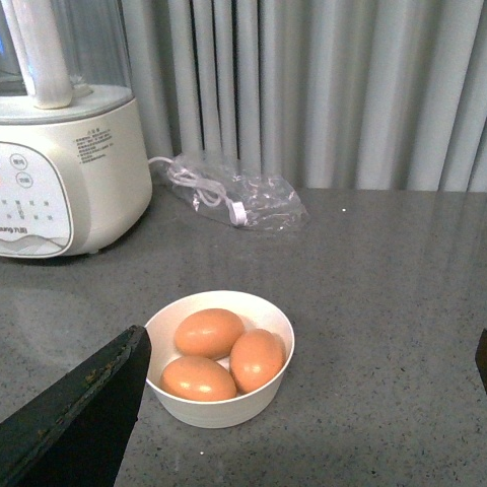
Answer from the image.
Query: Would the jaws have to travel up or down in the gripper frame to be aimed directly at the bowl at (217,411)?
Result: Down.
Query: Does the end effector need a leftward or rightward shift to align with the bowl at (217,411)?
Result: Left.
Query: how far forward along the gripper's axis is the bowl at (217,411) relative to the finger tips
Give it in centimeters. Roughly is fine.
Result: 10 centimeters.
